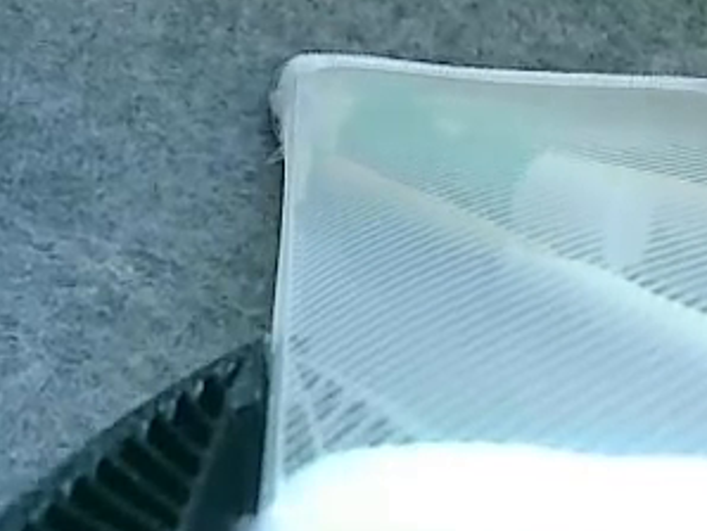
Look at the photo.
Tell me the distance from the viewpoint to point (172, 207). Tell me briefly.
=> Somewhere near 10.7 in.
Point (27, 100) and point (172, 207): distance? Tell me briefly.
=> Roughly 1.8 in.
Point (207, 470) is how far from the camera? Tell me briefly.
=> Depth: 4.5 in.
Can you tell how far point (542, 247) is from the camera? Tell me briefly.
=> The camera is 10.5 in from point (542, 247).
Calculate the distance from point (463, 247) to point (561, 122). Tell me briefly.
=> About 2.0 in, straight-line.
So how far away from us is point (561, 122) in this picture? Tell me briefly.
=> The depth is 11.3 in.
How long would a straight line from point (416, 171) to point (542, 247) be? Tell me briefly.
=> They're about 1.4 in apart.
